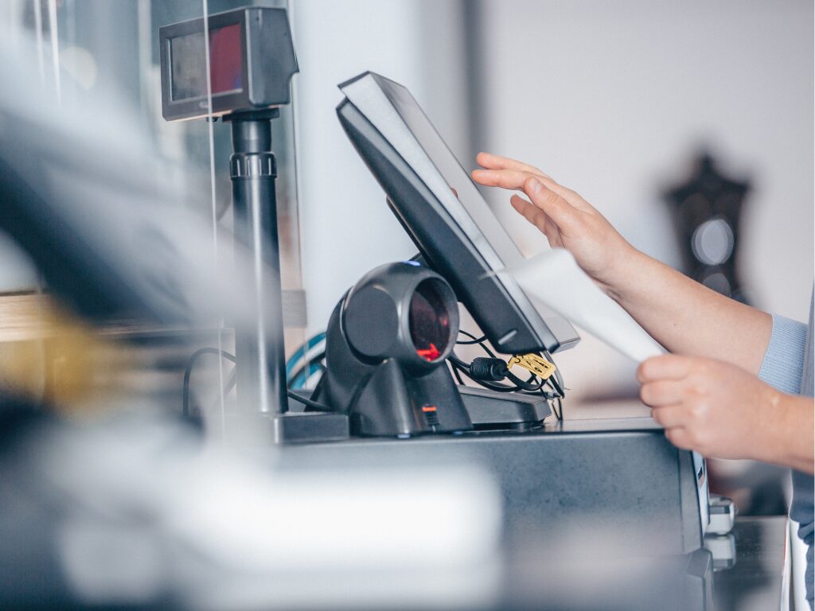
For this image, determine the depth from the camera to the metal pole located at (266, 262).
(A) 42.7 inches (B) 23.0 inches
A

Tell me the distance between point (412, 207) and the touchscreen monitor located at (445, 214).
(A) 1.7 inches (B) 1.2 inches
B

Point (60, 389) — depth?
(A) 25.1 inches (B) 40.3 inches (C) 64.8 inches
B

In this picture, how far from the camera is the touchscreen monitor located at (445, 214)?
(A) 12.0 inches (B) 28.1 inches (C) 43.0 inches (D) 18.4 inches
C

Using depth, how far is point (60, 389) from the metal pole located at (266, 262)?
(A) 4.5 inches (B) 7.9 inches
B

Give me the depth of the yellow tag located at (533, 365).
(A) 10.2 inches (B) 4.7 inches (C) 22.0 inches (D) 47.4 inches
D

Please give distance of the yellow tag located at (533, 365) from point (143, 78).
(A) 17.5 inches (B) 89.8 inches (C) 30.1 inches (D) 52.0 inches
A

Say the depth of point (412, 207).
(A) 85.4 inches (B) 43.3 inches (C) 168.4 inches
B

